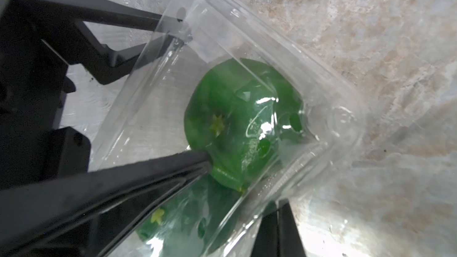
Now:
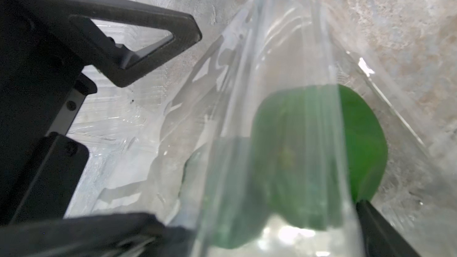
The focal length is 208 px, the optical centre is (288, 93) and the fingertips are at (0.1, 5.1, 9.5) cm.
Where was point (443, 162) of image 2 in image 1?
[405, 113]
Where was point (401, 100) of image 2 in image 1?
[367, 61]
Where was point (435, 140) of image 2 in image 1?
[398, 95]
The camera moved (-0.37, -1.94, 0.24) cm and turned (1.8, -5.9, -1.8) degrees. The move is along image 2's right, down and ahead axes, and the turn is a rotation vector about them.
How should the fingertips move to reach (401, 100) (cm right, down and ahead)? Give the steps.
Match in image 1: (367, 61)
Lens distortion: small, but non-square pixels can throw off triangulation
Depth ≈ 14.1 cm
Right of the camera = (x − centre x) × depth ÷ focal length = (401 − 288) × 14.1 ÷ 208 = 7.7 cm
Down from the camera = (y − centre y) × depth ÷ focal length = (100 − 93) × 14.1 ÷ 208 = 0.5 cm
Offset = (right, down, depth) − fingertips = (7.7, 0.5, 14.1) − (0.1, 5.1, 9.5) = (7.6, -4.6, 4.6) cm
If I closed now, would that point be between the fingertips? no
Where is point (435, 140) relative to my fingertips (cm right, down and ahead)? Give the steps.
Match in image 1: (398, 95)
Lens distortion: small
Corrected for the turn = (398, 95) rotated by (-1.8, 5.9, 1.8) degrees = (427, 106)
Parallax in y = 106 − 140 = -34 px
Pixels from centre = 106 − 93 = 13 px
Depth = (focal length × move down − pixels from centre × move ahead) ÷ parallax = (208 × (-1.94) − 13 × 0.24) ÷ (-34) = (-403.52 − 3.12) ÷ (-34) = -406.64 ÷ (-34) = 12.0 cm
Right of the camera = (x − centre x) × depth ÷ focal length = (435 − 288) × 12.0 ÷ 208 = 8.5 cm
Down from the camera = (y − centre y) × depth ÷ focal length = (140 − 93) × 12.0 ÷ 208 = 2.7 cm
Offset = (right, down, depth) − fingertips = (8.5, 2.7, 12.0) − (0.1, 5.1, 9.5) = (8.4, -2.4, 2.5) cm
If I closed now, would that point be between the fingertips? no
